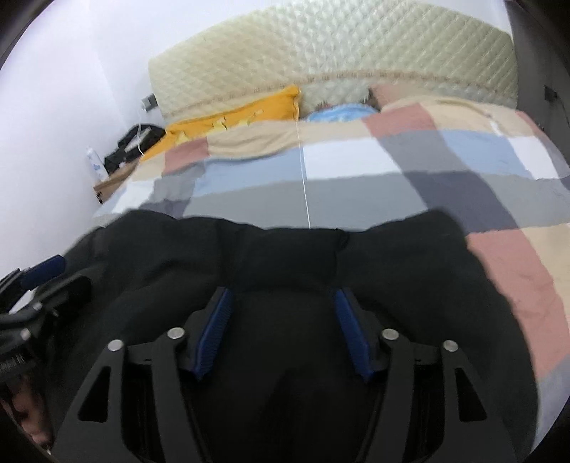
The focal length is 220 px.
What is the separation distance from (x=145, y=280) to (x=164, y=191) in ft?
1.560

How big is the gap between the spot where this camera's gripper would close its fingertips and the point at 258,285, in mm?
17

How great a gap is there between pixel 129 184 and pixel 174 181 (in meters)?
0.271

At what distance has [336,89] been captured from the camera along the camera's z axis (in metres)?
0.679

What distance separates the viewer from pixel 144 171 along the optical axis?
2.100 feet

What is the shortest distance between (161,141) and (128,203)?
0.360 meters

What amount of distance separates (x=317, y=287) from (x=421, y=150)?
0.442 meters

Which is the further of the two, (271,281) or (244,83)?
(244,83)

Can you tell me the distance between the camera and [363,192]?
1.125ft

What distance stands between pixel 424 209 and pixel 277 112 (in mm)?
522

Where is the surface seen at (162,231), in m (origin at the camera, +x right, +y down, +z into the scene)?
(-0.095, -0.003, 0.156)

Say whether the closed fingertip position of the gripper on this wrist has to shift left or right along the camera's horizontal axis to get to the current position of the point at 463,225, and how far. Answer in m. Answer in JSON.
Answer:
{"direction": "right", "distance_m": 0.267}

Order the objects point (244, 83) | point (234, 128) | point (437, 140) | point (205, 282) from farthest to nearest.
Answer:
point (244, 83) → point (234, 128) → point (437, 140) → point (205, 282)

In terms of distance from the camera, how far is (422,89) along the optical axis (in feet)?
1.754

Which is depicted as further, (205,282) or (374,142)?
(374,142)

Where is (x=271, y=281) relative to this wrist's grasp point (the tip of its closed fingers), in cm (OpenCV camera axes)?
(-0.8, -0.8, 0.3)

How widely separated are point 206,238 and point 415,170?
0.391 m

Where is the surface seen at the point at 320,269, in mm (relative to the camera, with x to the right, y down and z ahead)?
(24, 22, 137)

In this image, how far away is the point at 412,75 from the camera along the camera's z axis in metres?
0.547

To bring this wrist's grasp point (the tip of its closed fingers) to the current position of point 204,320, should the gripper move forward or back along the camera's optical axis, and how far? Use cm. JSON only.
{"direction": "back", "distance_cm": 4.3}

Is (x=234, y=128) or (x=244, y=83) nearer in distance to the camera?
(x=234, y=128)

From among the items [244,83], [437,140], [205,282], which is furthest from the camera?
[244,83]

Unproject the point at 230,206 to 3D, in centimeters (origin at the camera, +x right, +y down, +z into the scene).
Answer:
(-9.8, -5.3, 40.3)

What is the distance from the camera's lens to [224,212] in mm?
393

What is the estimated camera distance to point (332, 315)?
11.2 centimetres

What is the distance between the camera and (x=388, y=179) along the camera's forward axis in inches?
13.87

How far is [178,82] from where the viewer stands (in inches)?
29.09
